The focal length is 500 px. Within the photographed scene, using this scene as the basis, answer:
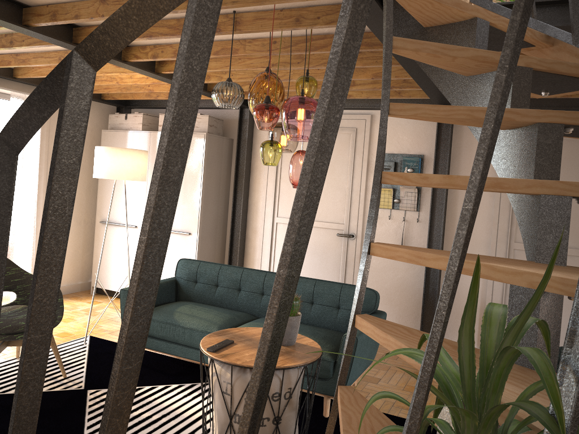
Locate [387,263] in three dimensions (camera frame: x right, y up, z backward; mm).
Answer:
(1001, -697, -5142)

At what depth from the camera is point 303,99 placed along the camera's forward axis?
2.75 metres

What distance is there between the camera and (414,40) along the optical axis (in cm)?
169

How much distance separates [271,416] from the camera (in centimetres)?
249

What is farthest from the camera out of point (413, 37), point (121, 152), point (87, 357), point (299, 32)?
point (121, 152)

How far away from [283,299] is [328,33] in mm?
2864

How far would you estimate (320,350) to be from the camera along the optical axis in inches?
109

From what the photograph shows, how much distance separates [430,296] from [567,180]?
1.63m

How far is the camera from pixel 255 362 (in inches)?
24.6

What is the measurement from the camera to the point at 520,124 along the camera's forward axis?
163 centimetres

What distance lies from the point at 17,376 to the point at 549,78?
1.93 m

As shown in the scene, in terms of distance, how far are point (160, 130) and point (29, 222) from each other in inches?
67.1

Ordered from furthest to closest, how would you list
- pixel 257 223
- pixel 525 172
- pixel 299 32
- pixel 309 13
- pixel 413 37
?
1. pixel 257 223
2. pixel 299 32
3. pixel 309 13
4. pixel 413 37
5. pixel 525 172

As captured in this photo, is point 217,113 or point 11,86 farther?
point 217,113

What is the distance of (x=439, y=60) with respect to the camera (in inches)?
70.3

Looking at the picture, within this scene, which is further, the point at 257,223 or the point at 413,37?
the point at 257,223

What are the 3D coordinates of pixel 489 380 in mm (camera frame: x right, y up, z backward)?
(326, -301, -816)

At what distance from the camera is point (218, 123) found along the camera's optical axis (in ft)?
18.8

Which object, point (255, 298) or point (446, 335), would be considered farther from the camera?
point (446, 335)

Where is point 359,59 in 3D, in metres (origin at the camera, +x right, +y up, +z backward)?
(0.49, 0.96, -3.53)

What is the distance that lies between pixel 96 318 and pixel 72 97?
4.87 m

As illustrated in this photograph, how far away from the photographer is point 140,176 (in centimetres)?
444

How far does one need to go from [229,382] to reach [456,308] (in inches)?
120
